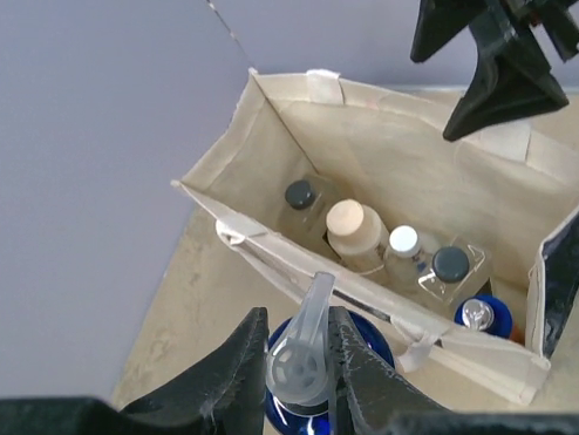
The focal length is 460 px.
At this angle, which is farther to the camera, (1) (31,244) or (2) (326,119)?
(1) (31,244)

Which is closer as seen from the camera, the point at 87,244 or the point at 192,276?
the point at 87,244

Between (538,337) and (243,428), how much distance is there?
0.869 ft

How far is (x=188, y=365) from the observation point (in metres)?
0.72

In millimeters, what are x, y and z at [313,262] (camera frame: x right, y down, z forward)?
(20, 37, 381)

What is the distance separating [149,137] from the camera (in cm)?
78.3

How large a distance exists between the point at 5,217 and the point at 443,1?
0.58 metres

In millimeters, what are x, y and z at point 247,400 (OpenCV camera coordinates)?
(-7, 31, 77)

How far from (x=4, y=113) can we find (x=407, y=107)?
50.1 cm

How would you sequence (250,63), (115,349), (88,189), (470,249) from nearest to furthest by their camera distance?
(470,249), (88,189), (115,349), (250,63)

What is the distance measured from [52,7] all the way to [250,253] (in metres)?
0.46

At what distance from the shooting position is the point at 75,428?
0.106 ft

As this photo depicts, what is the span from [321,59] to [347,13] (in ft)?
0.43

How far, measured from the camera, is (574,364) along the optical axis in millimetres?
498

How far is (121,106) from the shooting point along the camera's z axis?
28.90 inches

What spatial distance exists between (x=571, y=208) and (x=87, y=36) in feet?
2.16

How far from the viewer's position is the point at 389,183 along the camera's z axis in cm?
54.1

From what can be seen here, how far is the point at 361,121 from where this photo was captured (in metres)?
0.46

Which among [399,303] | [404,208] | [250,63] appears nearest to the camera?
[399,303]

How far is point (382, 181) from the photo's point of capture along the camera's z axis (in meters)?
0.54

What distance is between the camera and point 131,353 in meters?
0.78

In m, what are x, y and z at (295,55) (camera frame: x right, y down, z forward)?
(0.014, -0.311, 0.893)

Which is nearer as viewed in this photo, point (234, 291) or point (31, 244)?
point (31, 244)
